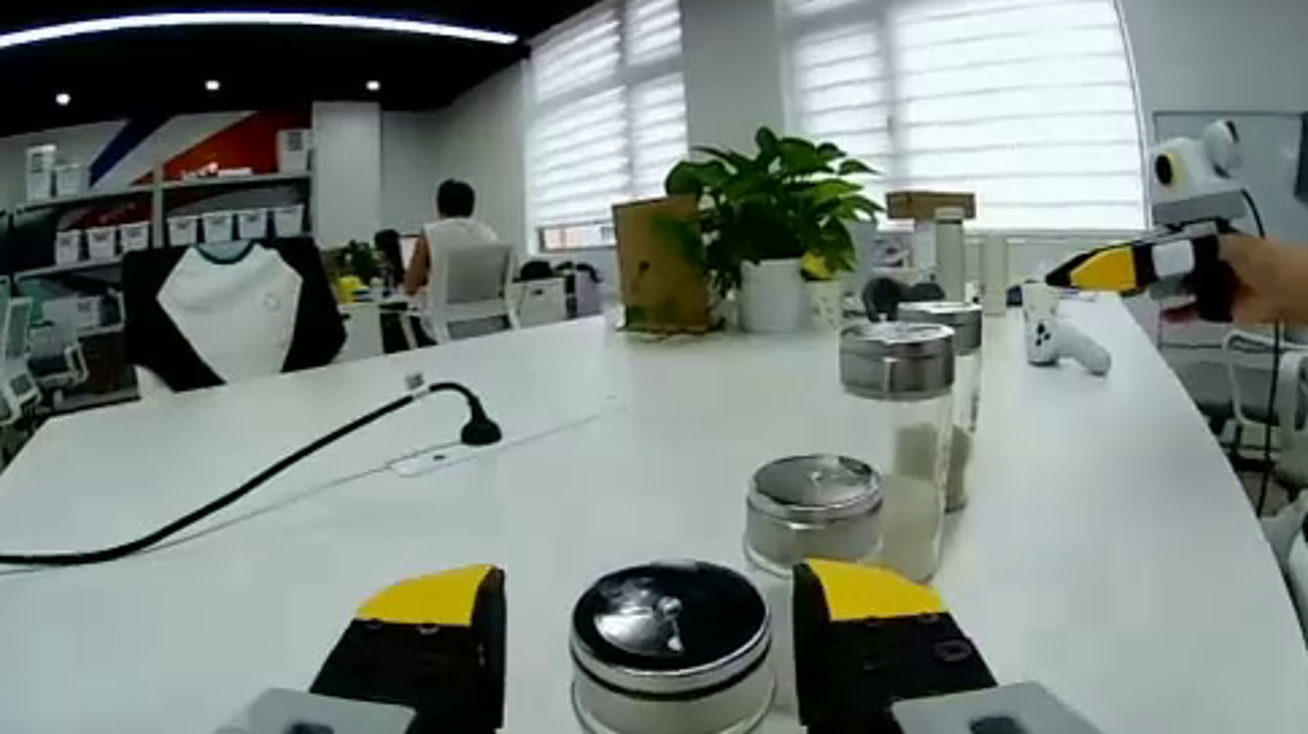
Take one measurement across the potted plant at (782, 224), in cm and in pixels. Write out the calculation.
Actual span ~ 30.9 cm
Endpoints: (700, 260), (861, 190)
Apparent span = sqrt((861 - 700)**2 + (260 - 190)**2) = 176 px
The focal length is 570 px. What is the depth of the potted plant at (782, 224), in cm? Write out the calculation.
Distance from the camera = focal length * actual span / apparent span = 570 * 30.9 / 176 = 100.1 cm
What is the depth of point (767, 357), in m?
0.789
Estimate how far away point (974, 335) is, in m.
0.282
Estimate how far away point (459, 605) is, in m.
0.085
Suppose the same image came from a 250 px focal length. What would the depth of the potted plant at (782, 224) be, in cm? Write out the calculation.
Distance from the camera = focal length * actual span / apparent span = 250 * 30.9 / 176 = 43.9 cm
